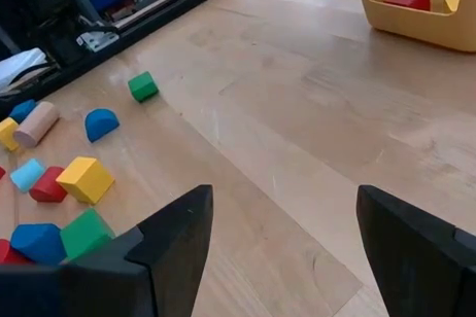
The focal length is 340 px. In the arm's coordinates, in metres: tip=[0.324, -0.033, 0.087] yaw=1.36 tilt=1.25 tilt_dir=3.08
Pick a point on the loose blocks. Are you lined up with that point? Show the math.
Loose blocks: pixel (44, 175)
Where the gripper would land if it went straight down: (351, 311)
Offset right in the picture ≈ -0.261 m
Offset up in the picture ≈ 0.155 m
Picture right, in the arm's axes = (cos(yaw), sin(yaw)) = (cos(1.36), sin(1.36)) = (0.209, 0.978)
Picture up, in the arm's axes = (-sin(yaw), cos(yaw)) = (-0.978, 0.209)
Move = offset right × picture right + offset up × picture up = -0.261 × (0.209, 0.978) + 0.155 × (-0.978, 0.209) = (-0.206, -0.223) m
New position = tip + move = (0.324, -0.033) + (-0.206, -0.223) = (0.118, -0.256) m
Distance to move = √((-0.206)² + (-0.223)²) = 0.304 m
Lined up (within 0.02 m)? 0.304 ≥ 0.02, so no
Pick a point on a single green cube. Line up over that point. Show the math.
Single green cube: pixel (142, 85)
Where the gripper would land if it went straight down: (351, 311)
Offset right in the picture ≈ -0.185 m
Offset up in the picture ≈ 0.278 m
Picture right, in the arm's axes = (cos(yaw), sin(yaw)) = (cos(1.36), sin(1.36)) = (0.209, 0.978)
Picture up, in the arm's axes = (-sin(yaw), cos(yaw)) = (-0.978, 0.209)
Move = offset right × picture right + offset up × picture up = -0.185 × (0.209, 0.978) + 0.278 × (-0.978, 0.209) = (-0.311, -0.123) m
New position = tip + move = (0.324, -0.033) + (-0.311, -0.123) = (0.013, -0.156) m
Distance to move = √((-0.311)² + (-0.123)²) = 0.334 m
Lined up before the move (within 0.02 m)? 0.334 ≥ 0.02, so no
